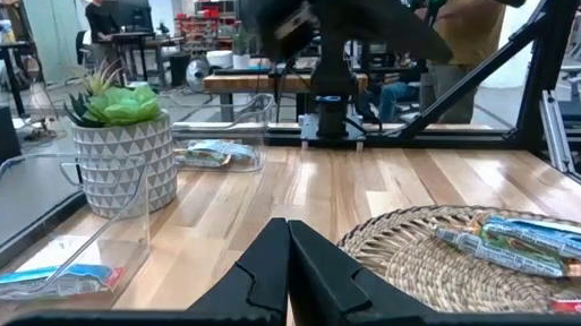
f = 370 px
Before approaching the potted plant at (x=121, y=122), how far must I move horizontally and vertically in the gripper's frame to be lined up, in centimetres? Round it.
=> Left by 18 centimetres / down by 4 centimetres.
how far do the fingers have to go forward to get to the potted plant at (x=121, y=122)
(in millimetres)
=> 358 millimetres.
